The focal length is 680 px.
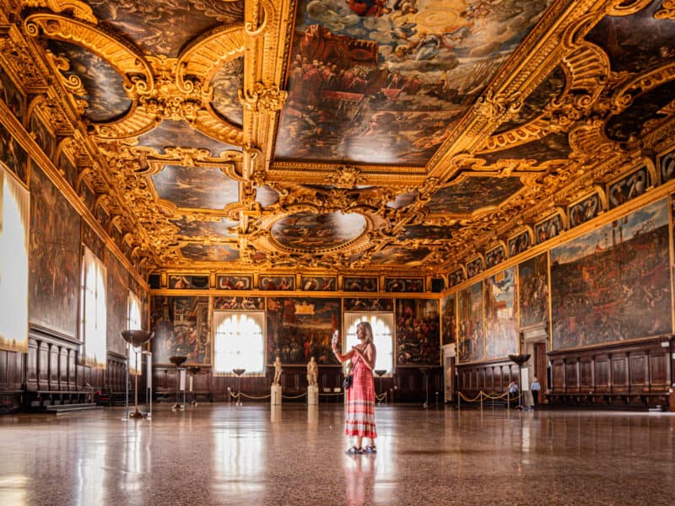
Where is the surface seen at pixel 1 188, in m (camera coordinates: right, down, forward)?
(-6.58, -1.26, 13.23)

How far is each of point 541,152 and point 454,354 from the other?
1920 cm

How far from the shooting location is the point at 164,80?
591 inches

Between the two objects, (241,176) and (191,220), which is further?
(191,220)

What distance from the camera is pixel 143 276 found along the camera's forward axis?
36.0 metres

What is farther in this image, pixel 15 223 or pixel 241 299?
pixel 241 299

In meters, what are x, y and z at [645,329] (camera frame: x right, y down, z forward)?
(8.73, 2.16, 19.12)

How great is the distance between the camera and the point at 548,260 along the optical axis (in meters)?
25.6

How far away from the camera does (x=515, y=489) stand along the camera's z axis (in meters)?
4.86

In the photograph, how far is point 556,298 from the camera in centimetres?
2475

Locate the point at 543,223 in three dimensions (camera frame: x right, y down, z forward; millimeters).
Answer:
(8097, -1143, 26531)

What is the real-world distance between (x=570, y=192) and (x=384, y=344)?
1866 centimetres

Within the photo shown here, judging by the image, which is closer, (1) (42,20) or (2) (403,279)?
(1) (42,20)

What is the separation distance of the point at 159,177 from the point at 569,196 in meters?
14.2

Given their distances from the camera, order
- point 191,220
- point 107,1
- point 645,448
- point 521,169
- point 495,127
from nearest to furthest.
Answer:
point 645,448 → point 107,1 → point 495,127 → point 521,169 → point 191,220

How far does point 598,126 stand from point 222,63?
10.2 metres

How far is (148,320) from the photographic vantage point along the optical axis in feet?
121

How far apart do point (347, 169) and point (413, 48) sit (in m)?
7.61

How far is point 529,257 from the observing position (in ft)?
90.0

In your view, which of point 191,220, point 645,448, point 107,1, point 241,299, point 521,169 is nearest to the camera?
point 645,448

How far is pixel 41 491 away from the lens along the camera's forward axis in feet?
15.1

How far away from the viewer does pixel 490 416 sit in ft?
61.3

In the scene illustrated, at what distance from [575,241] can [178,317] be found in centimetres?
2317
